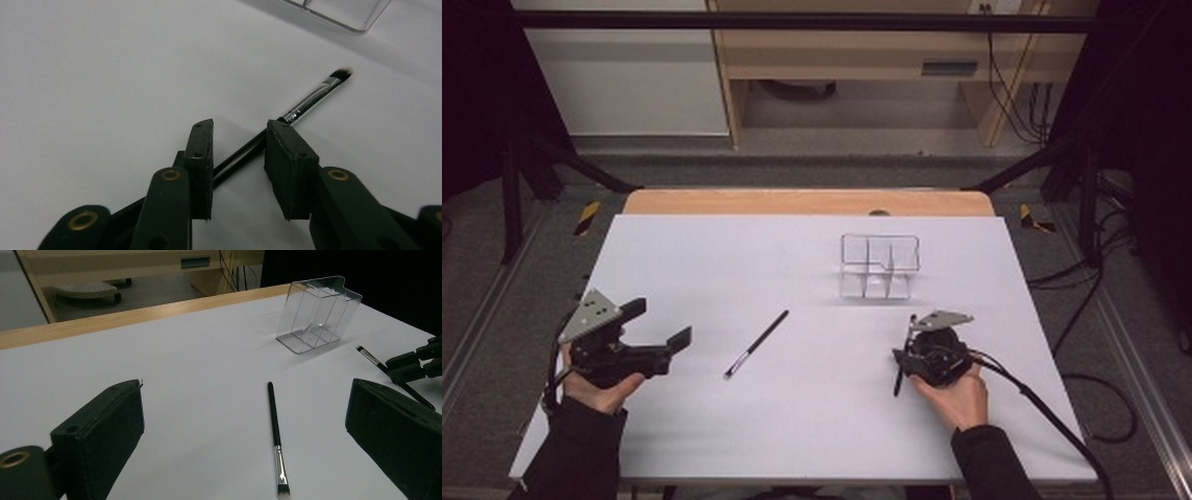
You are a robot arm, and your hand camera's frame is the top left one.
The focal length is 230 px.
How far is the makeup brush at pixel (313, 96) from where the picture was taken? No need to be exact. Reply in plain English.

About 12 centimeters.

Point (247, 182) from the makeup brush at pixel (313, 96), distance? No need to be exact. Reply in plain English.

Somewhere around 6 centimeters.

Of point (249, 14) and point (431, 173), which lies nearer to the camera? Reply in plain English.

The nearer one is point (431, 173).

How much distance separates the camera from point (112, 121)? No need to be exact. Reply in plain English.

About 12 centimeters.

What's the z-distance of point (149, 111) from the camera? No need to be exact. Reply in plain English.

I'd say 12 centimeters.

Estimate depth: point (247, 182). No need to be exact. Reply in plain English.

Looks like 11 centimeters.

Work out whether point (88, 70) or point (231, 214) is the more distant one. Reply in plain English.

Farther: point (88, 70)

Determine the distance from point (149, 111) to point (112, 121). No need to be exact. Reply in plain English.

It's about 2 centimeters.

